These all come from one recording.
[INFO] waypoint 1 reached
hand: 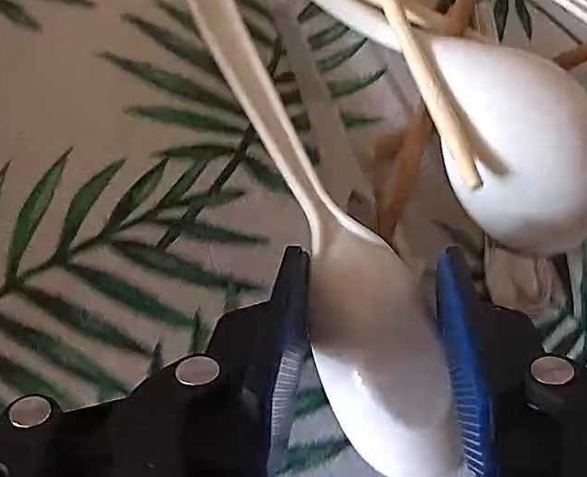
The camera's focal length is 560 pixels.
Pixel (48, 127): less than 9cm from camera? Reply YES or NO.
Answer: NO
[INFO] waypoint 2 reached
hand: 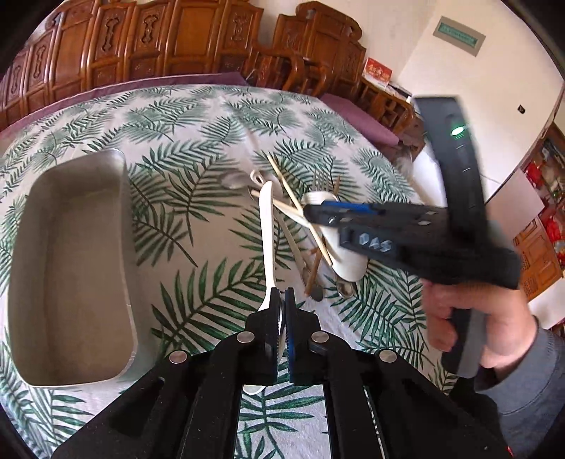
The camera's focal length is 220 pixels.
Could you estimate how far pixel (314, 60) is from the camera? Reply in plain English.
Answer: 63.6cm, roughly.
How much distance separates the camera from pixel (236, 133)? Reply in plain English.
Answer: Its depth is about 32.7cm.
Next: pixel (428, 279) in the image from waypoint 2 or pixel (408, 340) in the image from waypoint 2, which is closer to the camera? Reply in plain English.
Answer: pixel (428, 279) in the image from waypoint 2
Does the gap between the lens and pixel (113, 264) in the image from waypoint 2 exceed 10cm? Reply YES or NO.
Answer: YES
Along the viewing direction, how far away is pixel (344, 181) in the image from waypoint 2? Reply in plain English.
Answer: About 33.7cm from the camera.
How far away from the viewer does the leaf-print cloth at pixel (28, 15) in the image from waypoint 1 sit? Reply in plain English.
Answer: I'd estimate 15.4cm.
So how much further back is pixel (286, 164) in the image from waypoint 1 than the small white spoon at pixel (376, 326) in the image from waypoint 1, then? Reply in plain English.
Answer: Pixel (286, 164) in the image from waypoint 1 is farther by 2.3cm.
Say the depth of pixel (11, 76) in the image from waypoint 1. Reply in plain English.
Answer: Roughly 14.6cm from the viewpoint.
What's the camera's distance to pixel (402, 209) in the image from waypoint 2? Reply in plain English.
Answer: It's 16.8cm away.
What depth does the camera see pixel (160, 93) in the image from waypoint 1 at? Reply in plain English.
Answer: It's roughly 14.9cm from the lens.
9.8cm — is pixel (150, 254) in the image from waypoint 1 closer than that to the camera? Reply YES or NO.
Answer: NO
